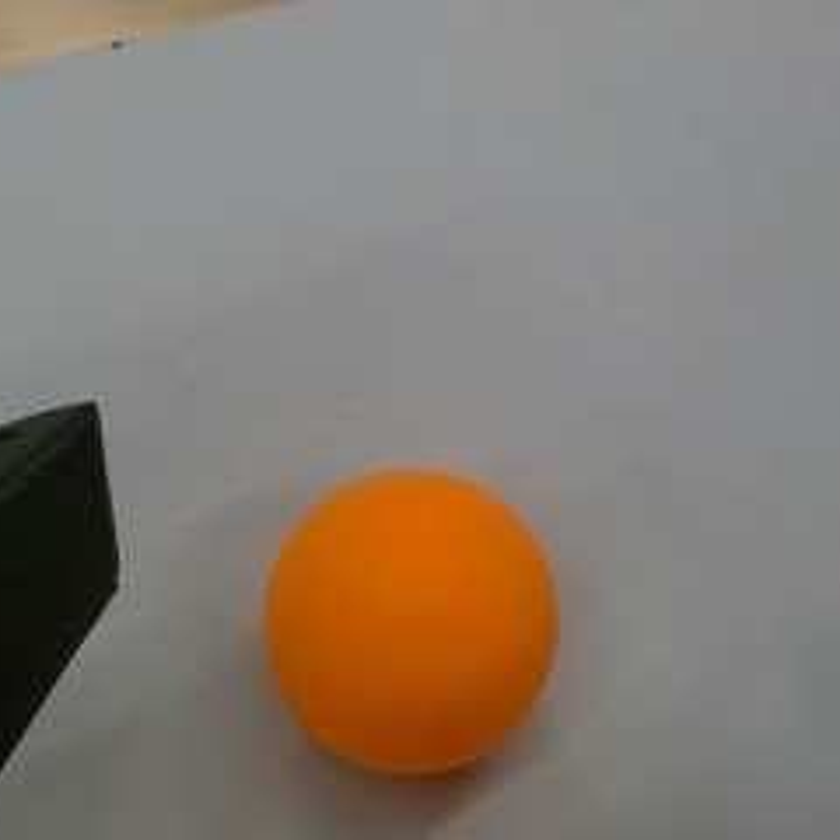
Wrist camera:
A grasp on the orange ball requires a jaw opening of about 1.5 inches.
